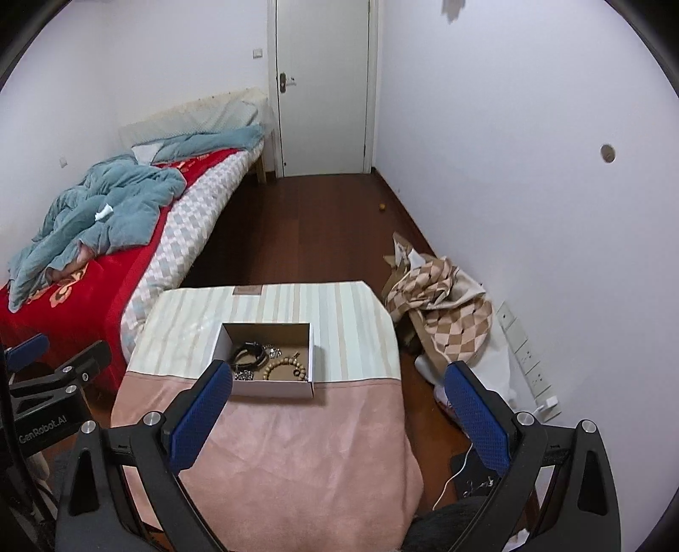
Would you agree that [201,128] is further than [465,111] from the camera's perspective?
Yes

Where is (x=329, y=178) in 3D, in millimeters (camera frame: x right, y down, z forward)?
(-77, -1039, 2325)

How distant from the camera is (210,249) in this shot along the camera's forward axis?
149.4 centimetres

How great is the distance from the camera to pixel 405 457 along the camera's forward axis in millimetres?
362

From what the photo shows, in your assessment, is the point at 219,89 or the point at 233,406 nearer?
the point at 233,406

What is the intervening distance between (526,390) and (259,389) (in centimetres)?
79.7

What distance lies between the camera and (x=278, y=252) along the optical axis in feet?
4.85

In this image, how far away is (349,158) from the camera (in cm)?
229.8

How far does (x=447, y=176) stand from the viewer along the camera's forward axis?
1.09 meters

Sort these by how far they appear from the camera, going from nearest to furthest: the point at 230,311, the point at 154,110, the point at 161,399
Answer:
the point at 161,399
the point at 230,311
the point at 154,110

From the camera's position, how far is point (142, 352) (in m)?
0.47

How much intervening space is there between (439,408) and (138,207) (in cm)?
132.4

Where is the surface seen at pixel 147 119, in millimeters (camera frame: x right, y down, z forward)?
(-1775, -1581, 1557)

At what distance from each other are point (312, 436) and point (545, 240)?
0.77 meters

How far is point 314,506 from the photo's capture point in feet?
0.96

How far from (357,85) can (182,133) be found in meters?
1.61

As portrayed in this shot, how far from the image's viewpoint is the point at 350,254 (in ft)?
4.82

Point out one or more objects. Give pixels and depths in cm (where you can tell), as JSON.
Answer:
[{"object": "wooden bead bracelet", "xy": [283, 367]}, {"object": "cloth-covered table", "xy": [276, 446], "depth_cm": 36.5}, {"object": "silver chain", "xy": [244, 375]}, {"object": "white door", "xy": [325, 85], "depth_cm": 175.7}, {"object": "open cardboard box", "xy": [272, 387], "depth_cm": 39.6}, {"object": "black watch band", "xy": [248, 353]}]
